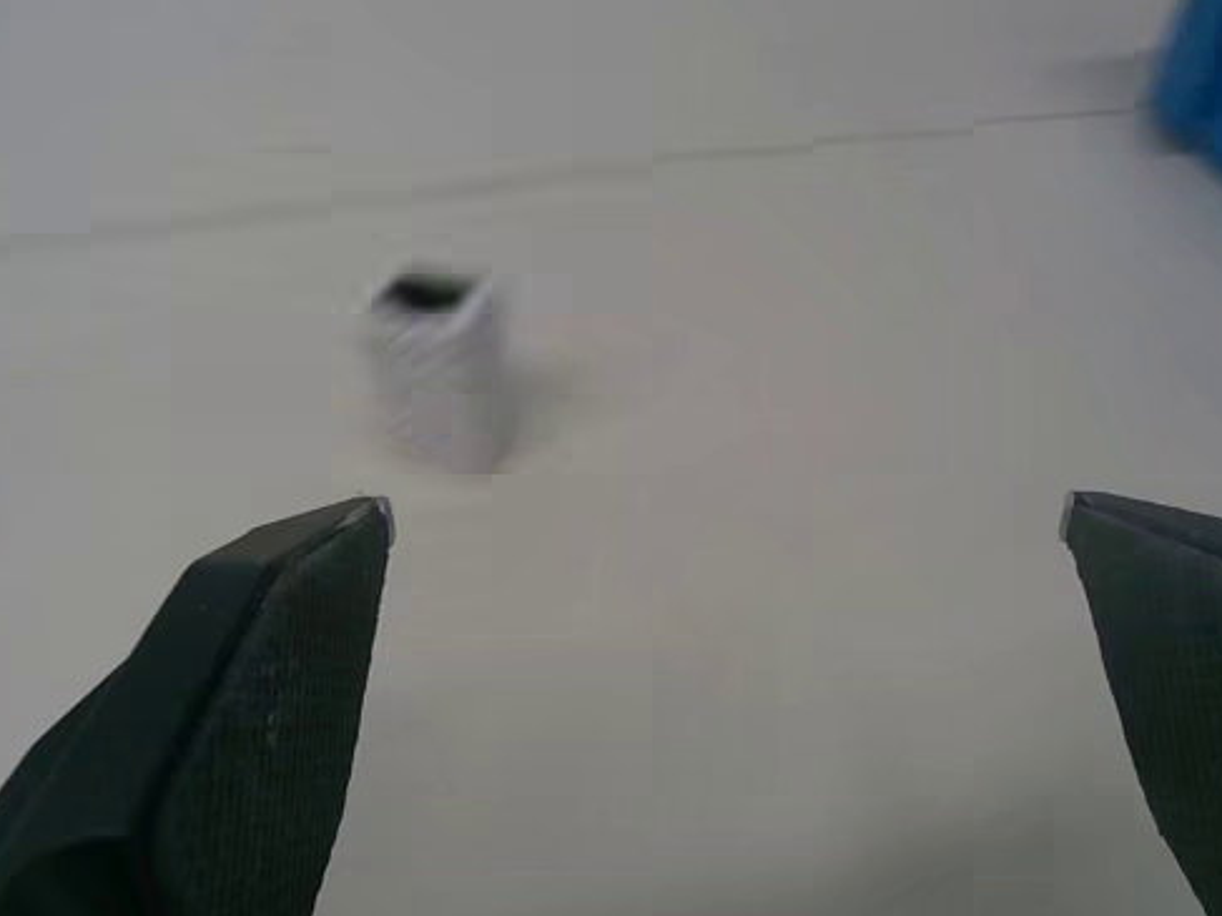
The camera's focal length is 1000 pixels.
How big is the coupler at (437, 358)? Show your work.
True span ≈ 3.7 cm
Edges: (425, 272), (455, 473)
Span in pixels = sqrt((455 - 425)^2 + (473 - 272)^2) = 203 px
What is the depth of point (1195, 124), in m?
0.281
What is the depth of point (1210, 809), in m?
0.076
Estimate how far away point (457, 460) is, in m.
0.180
